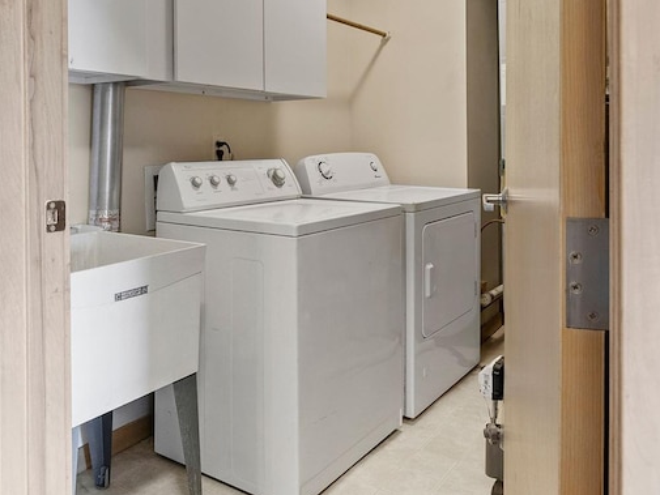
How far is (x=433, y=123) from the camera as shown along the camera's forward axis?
340 centimetres

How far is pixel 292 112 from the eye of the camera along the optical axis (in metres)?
3.08

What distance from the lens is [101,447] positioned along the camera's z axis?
2028mm

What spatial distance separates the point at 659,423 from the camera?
1.39 feet

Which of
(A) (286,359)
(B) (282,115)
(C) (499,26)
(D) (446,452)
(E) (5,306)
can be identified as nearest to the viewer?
(E) (5,306)

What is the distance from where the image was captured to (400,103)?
11.4ft

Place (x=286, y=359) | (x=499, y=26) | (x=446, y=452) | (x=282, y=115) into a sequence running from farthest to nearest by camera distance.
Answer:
(x=499, y=26)
(x=282, y=115)
(x=446, y=452)
(x=286, y=359)

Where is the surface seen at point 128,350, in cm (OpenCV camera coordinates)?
(-52, 27, 151)

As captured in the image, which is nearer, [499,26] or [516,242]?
[516,242]

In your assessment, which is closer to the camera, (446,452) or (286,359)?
(286,359)

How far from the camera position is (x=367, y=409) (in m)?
2.22

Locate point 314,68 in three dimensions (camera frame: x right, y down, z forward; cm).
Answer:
(-7, -79, 262)

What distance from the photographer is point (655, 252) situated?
0.42 meters

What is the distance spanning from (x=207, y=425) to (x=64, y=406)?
1065mm

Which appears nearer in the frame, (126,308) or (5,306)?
(5,306)

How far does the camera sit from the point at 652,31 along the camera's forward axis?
0.42 meters

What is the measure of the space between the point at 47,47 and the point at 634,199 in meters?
0.95

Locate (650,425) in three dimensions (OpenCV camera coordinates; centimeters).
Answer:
(23, 13, 43)

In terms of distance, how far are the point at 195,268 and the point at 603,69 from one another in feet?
4.53

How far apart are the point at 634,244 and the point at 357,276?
5.48ft

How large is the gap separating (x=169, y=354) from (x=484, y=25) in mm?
2879

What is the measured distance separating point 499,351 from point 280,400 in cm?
191

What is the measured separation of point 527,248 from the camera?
88cm
